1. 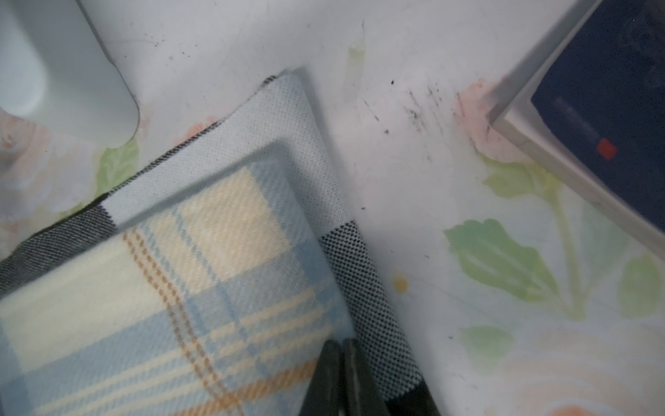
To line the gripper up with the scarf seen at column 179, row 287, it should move 7 centimeters left and 2 centimeters up.
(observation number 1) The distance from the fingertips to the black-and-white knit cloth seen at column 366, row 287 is 3 centimeters.
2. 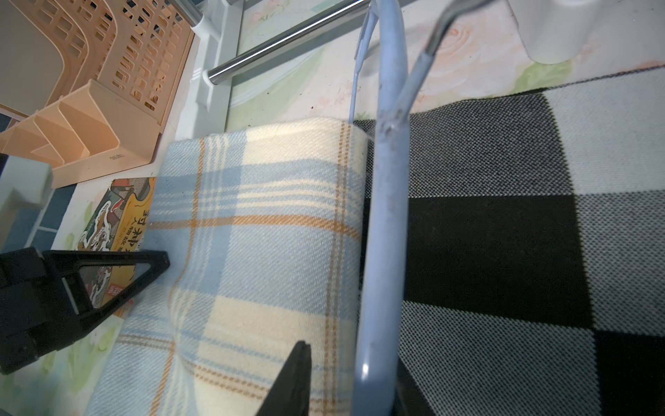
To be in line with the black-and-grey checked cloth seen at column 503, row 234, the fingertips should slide 11 centimeters right.
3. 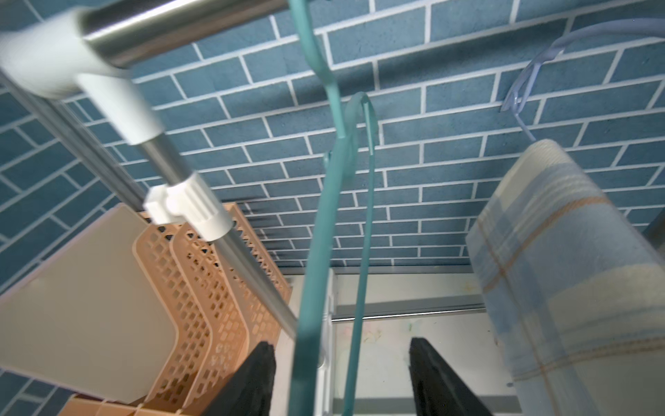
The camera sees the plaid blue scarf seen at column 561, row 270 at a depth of 21 centimeters.
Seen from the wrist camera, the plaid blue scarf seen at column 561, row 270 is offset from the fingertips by 20 centimeters right.
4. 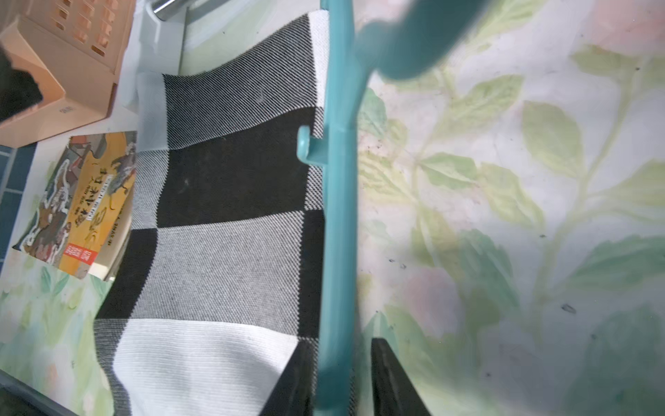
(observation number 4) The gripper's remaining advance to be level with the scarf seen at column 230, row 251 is 9 centimeters.
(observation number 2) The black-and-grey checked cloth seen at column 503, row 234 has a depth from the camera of 16 centimeters.
